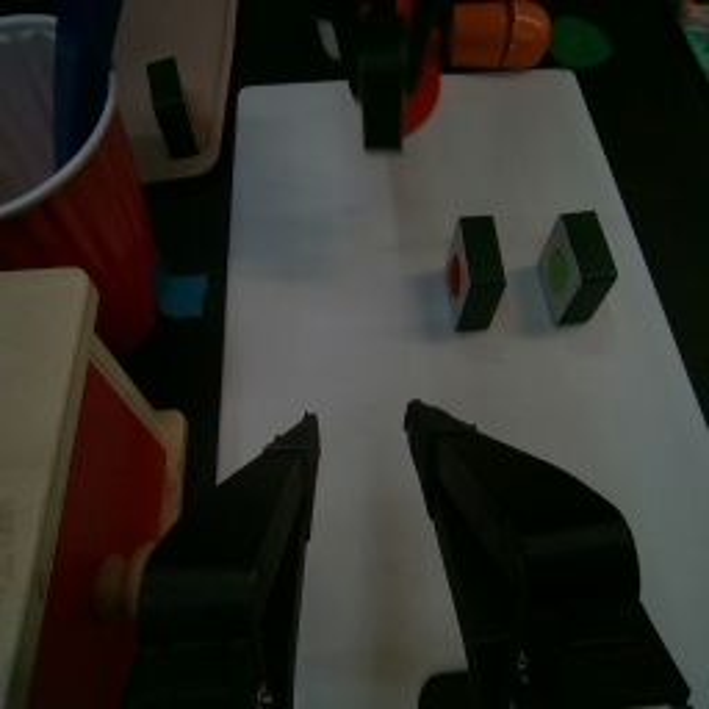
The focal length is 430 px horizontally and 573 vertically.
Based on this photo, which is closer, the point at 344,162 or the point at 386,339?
the point at 386,339

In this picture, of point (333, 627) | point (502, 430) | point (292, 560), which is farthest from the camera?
point (502, 430)

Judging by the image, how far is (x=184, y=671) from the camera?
0.07 m

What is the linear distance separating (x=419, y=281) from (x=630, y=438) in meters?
0.12

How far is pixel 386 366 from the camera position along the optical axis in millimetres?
222

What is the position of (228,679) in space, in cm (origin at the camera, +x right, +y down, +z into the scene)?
(-2.0, 3.8, 6.6)

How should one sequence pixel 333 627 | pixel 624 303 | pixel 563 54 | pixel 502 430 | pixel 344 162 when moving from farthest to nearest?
pixel 563 54
pixel 344 162
pixel 624 303
pixel 502 430
pixel 333 627

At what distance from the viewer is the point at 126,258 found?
7.54 inches

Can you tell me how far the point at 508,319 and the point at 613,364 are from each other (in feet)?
0.18

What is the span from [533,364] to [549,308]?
0.03 metres

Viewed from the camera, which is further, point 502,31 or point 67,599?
point 502,31

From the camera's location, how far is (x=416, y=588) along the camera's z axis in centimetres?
18.3

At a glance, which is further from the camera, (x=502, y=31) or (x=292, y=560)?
(x=502, y=31)

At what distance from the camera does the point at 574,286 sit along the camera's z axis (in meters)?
0.21

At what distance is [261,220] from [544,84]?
0.21 metres

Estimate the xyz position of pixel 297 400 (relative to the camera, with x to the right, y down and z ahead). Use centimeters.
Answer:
(-3.0, 1.7, 21.6)

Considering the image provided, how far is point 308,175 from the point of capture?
0.890 ft

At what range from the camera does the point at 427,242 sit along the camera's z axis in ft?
0.82

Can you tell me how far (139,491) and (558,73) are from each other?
1.086 ft

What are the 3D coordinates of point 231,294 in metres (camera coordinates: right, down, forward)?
(-0.070, -0.026, 0.239)

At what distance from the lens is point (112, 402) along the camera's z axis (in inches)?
6.09

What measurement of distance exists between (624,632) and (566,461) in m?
0.15

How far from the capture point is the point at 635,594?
7.2cm
